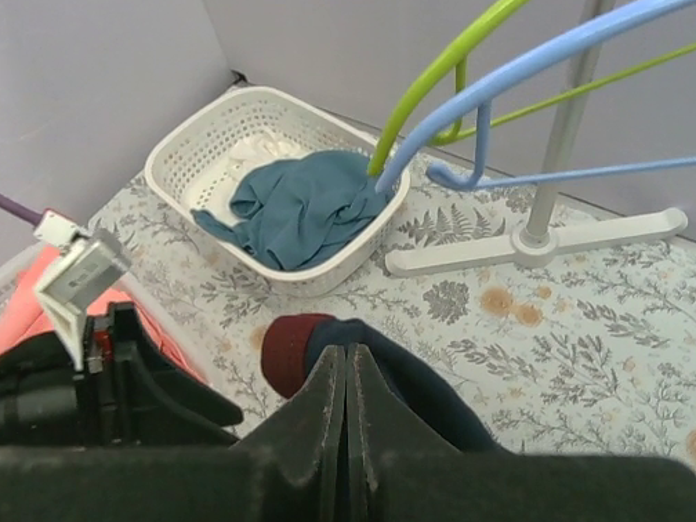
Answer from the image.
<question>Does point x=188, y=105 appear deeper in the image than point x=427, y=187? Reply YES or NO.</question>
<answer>YES</answer>
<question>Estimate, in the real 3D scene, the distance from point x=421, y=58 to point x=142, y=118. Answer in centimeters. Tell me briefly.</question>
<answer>Estimated: 46.4 centimeters.</answer>
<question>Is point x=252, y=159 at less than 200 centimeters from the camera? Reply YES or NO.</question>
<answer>YES</answer>
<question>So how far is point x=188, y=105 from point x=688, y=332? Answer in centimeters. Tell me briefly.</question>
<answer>It's about 84.2 centimeters.</answer>
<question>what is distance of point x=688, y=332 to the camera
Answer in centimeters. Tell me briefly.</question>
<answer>The depth is 60.6 centimeters.</answer>
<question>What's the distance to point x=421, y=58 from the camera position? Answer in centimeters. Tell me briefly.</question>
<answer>Depth: 74.7 centimeters.</answer>
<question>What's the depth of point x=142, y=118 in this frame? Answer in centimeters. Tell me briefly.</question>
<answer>About 90.0 centimeters from the camera.</answer>
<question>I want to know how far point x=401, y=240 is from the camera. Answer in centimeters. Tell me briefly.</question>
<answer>73.7 centimeters from the camera.</answer>
